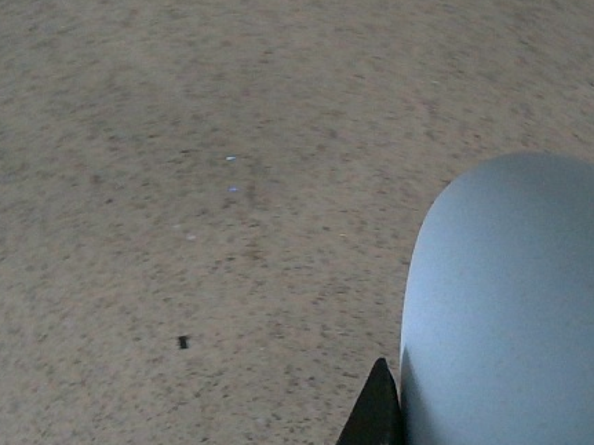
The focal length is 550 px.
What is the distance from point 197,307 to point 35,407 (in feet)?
0.352

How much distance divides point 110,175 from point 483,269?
273 mm

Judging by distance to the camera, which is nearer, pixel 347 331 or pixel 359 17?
pixel 347 331

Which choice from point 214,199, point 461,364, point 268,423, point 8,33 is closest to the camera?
point 461,364

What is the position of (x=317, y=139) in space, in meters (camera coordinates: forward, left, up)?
(0.307, -0.012, 0.045)

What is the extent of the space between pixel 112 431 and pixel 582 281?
11.41 inches

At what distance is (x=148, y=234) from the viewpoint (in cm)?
31.4

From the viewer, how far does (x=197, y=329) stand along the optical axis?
11.91 inches

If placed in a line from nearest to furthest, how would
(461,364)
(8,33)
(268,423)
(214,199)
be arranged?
1. (461,364)
2. (268,423)
3. (214,199)
4. (8,33)

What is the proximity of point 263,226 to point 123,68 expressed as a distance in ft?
0.405

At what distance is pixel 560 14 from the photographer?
11.71 inches

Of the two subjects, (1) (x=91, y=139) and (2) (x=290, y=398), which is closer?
(2) (x=290, y=398)

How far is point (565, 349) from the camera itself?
6.5 cm

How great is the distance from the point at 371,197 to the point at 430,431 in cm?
23.0

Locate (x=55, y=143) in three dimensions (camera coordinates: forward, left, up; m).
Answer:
(0.330, 0.137, 0.044)

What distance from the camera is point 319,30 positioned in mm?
316

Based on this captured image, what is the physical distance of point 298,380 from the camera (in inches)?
11.44

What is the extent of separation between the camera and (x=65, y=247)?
0.320m

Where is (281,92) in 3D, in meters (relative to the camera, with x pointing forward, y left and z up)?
(0.314, 0.008, 0.071)

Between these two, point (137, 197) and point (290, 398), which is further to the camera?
point (137, 197)

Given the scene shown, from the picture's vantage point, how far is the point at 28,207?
0.327 meters

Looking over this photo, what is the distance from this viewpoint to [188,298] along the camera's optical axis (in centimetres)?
30.6

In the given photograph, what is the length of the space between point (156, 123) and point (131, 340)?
122 millimetres
